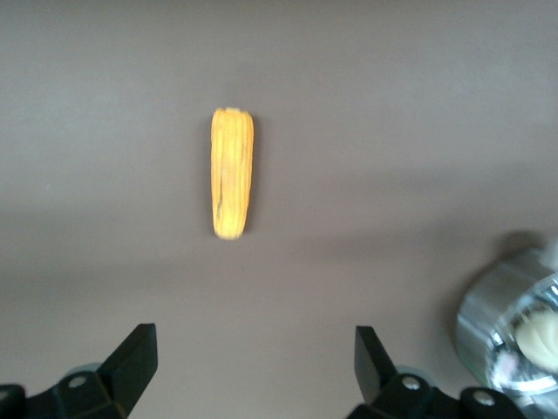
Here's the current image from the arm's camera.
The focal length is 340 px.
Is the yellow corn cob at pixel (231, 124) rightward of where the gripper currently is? No.
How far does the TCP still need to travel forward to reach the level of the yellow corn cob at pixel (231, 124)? That'd be 231 millimetres.
